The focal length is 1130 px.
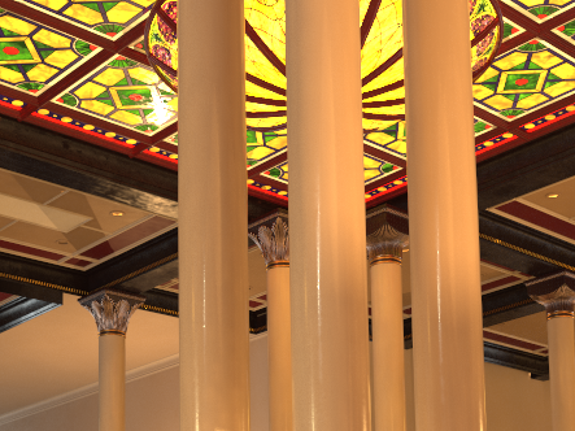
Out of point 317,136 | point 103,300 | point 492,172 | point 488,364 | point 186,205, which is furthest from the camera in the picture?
point 488,364

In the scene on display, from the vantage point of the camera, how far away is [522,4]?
9.72 m

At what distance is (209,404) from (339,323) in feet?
2.91

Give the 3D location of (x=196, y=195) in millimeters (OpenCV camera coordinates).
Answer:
(-458, -87, 5833)

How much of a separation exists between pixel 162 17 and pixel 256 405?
9724 mm

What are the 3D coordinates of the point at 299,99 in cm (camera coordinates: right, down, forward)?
(4, -50, 537)

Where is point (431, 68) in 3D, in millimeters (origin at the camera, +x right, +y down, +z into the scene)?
(712, -715, 6010)

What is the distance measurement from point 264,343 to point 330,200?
1337 centimetres

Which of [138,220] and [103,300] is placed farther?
[103,300]

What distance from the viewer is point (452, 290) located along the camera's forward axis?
557 centimetres

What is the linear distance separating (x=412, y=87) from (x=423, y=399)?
162 centimetres

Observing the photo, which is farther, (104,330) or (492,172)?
(104,330)

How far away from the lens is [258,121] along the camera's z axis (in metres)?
10.5

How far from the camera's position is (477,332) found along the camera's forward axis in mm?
5551

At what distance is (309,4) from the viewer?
5497 mm

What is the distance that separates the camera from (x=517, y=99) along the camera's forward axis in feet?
36.7

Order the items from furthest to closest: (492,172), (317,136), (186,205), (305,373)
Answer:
(492,172), (186,205), (317,136), (305,373)

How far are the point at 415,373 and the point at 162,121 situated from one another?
253 inches

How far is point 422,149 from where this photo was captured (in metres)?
5.88

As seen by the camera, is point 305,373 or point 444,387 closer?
point 305,373

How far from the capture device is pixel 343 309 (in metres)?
4.97

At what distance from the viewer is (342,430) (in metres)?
4.77

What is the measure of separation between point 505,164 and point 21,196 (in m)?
5.32
